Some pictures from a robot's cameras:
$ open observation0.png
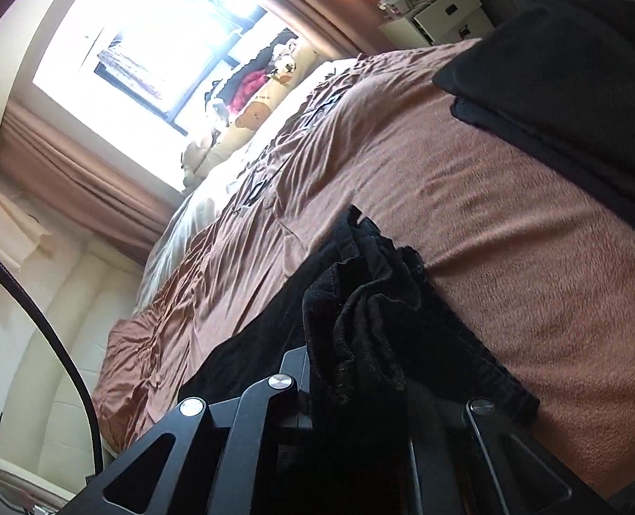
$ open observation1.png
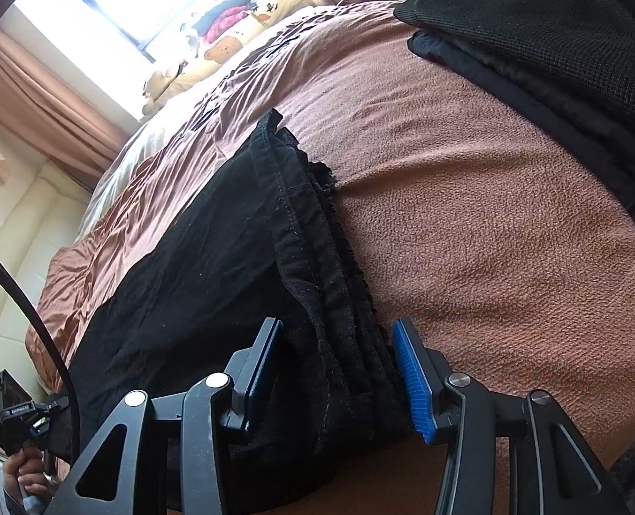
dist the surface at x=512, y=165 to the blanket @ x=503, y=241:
0.044 m
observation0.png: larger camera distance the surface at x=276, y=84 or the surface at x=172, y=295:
the surface at x=276, y=84
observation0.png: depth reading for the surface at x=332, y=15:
1.141 m
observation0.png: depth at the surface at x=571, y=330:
0.104 m
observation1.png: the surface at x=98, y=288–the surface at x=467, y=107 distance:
0.796 m
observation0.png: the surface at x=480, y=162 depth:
0.202 m
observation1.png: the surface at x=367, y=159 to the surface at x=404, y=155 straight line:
0.026 m
